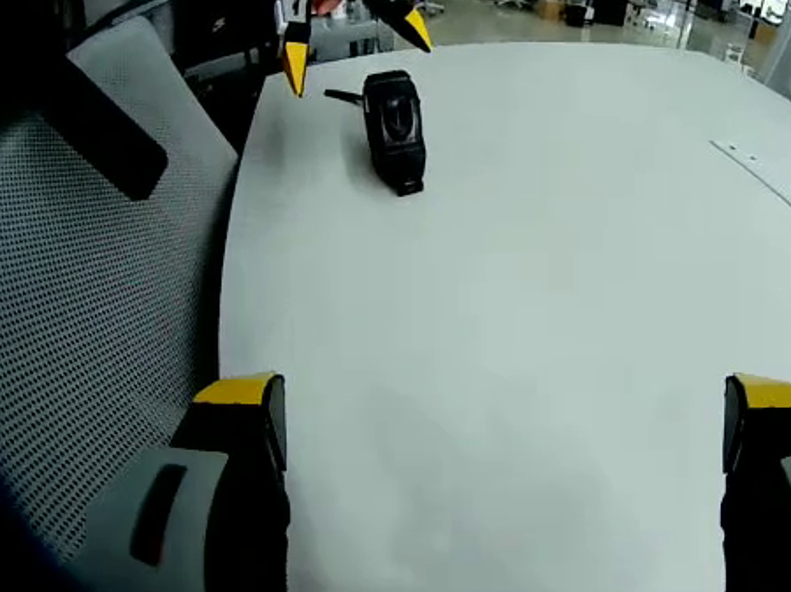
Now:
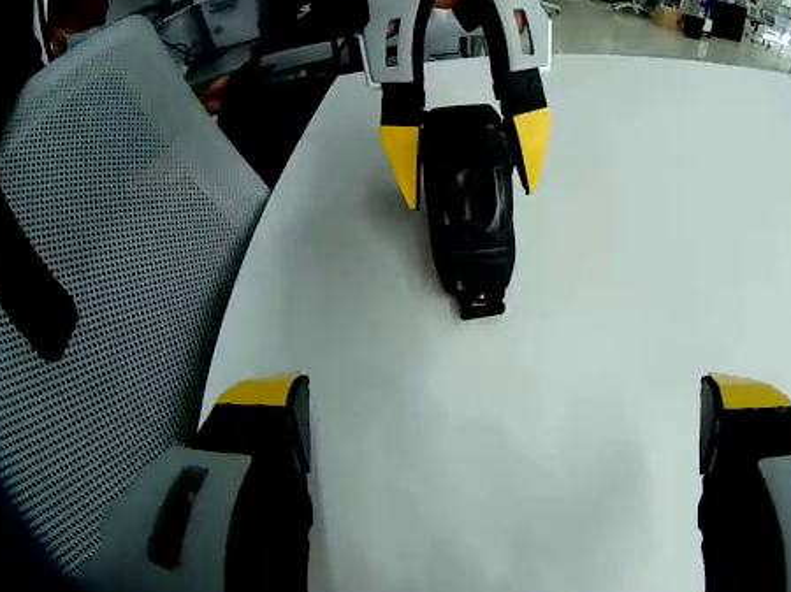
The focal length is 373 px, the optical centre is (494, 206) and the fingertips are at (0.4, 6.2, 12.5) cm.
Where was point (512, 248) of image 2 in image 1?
[423, 149]
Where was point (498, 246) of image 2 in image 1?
[415, 146]
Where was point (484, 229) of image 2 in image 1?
[406, 136]
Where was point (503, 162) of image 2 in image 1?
[415, 98]
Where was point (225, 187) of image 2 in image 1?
[207, 153]
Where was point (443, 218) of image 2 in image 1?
[382, 130]
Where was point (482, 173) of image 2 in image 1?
[404, 101]
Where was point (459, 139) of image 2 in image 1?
[389, 91]
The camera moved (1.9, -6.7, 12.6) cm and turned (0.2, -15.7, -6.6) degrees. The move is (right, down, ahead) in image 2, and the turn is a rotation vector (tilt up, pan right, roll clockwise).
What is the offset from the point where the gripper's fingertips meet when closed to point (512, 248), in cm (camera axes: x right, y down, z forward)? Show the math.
Match in image 1: (423, 149)
Lens distortion: small
Corrected for the turn = (423, 149) rotated by (-0.2, 15.7, 6.6) degrees = (533, 149)
Disparity in y = 149 - 248 = -99 px
Pixels from centre = 149 - 206 = -57 px
Depth = (focal length * move down - pixels from centre * move ahead) / disparity = (373 * (-6.7) - (-57) * 12.6) / (-99) = (-2499.1 - (-718.2)) / (-99) = -1780.9 / (-99) = 18.0 cm
Right of the camera = (x - centre x) * depth / focal length = (512 - 494) * 18.0 / 373 = 0.9 cm
Down from the camera = (y - centre y) * depth / focal length = (248 - 206) * 18.0 / 373 = 2.0 cm
From the fingertips = (right, down, depth) - fingertips = (0.9, 2.0, 18.0) - (0.4, 6.2, 12.5) = (0.5, -4.2, 5.5) cm
If I closed now, would that point be between the fingertips? no
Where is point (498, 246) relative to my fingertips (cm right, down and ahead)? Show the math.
Match in image 1: (415, 146)
Lens distortion: small
Corrected for the turn = (415, 146) rotated by (-0.2, 15.7, 6.6) degrees = (525, 146)
Disparity in y = 146 - 246 = -100 px
Pixels from centre = 146 - 206 = -60 px
Depth = (focal length * move down - pixels from centre * move ahead) / disparity = (373 * (-6.7) - (-60) * 12.6) / (-100) = (-2499.1 - (-756)) / (-100) = -1743.1 / (-100) = 17.4 cm
Right of the camera = (x - centre x) * depth / focal length = (498 - 494) * 17.4 / 373 = 0.2 cm
Down from the camera = (y - centre y) * depth / focal length = (246 - 206) * 17.4 / 373 = 1.9 cm
From the fingertips = (right, down, depth) - fingertips = (0.2, 1.9, 17.4) - (0.4, 6.2, 12.5) = (-0.2, -4.3, 4.9) cm
If I closed now, would that point be between the fingertips? no
